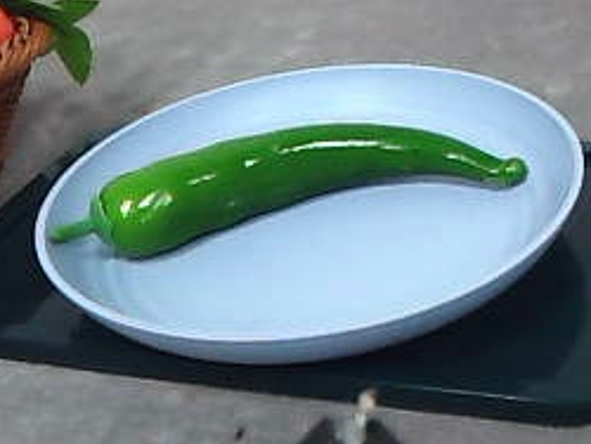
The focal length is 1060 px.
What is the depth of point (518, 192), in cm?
39.9
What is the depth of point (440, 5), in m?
0.606
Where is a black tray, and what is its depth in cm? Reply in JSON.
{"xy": [556, 350], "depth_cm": 32.8}
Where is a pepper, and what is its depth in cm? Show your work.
Location: (152, 209)
Endpoints: (85, 218), (465, 143)
Apparent span = sqrt((465 - 85)^2 + (218 - 143)^2) = 387 px
Actual span: about 14.6 cm
Depth = focal length * actual span / apparent span = 1060 * 14.6 / 387 = 40.0 cm
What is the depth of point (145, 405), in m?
0.340
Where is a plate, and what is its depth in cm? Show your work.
Location: (362, 268)
Endpoints: (39, 256), (581, 173)
Apparent span = sqrt((581 - 39)^2 + (256 - 173)^2) = 548 px
Actual span: about 18.8 cm
Depth = focal length * actual span / apparent span = 1060 * 18.8 / 548 = 36.4 cm
